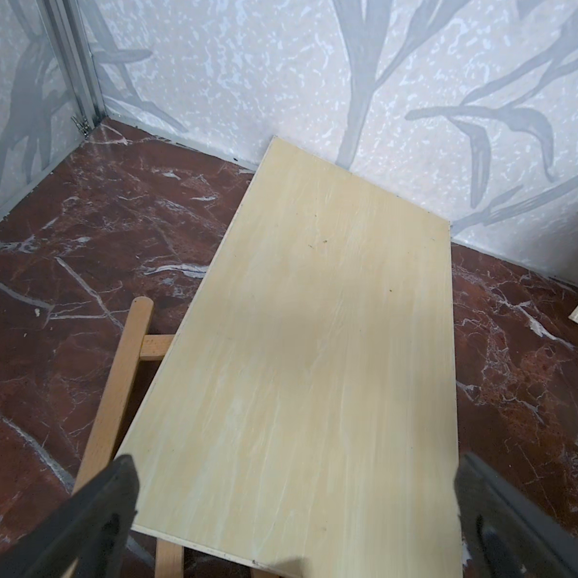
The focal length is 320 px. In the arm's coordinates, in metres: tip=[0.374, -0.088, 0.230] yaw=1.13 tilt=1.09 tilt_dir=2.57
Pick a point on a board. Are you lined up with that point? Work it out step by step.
Board: pixel (289, 442)
Spot straight below the gripper: (237, 506)
Error right in the image ≈ 0.041 m
Error up in the image ≈ 0.045 m
Image right, in the arm's axes = (cos(yaw), sin(yaw)) = (cos(1.13), sin(1.13)) = (0.427, 0.904)
Image up, in the arm's axes = (-sin(yaw), cos(yaw)) = (-0.904, 0.427)
Move = error right * image right + error up * image up = 0.041 * (0.427, 0.904) + 0.045 * (-0.904, 0.427) = (-0.023, 0.056) m
Target = tip + move = (0.374, -0.088) + (-0.023, 0.056) = (0.351, -0.032) m
Distance to move = sqrt((-0.023)^2 + 0.056^2) = 0.061 m
Lined up (within 0.02 m)? 0.061 >= 0.02, so no
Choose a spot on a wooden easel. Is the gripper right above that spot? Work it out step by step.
Wooden easel: pixel (138, 346)
Spot straight below the gripper: (237, 506)
Error right in the image ≈ -0.098 m
Error up in the image ≈ 0.111 m
Image right, in the arm's axes = (cos(yaw), sin(yaw)) = (cos(1.13), sin(1.13)) = (0.427, 0.904)
Image up, in the arm's axes = (-sin(yaw), cos(yaw)) = (-0.904, 0.427)
Move = error right * image right + error up * image up = -0.098 * (0.427, 0.904) + 0.111 * (-0.904, 0.427) = (-0.142, -0.041) m
Target = tip + move = (0.374, -0.088) + (-0.142, -0.041) = (0.232, -0.129) m
Distance to move = sqrt((-0.142)^2 + (-0.041)^2) = 0.148 m
Lined up (within 0.02 m)? 0.148 >= 0.02, so no
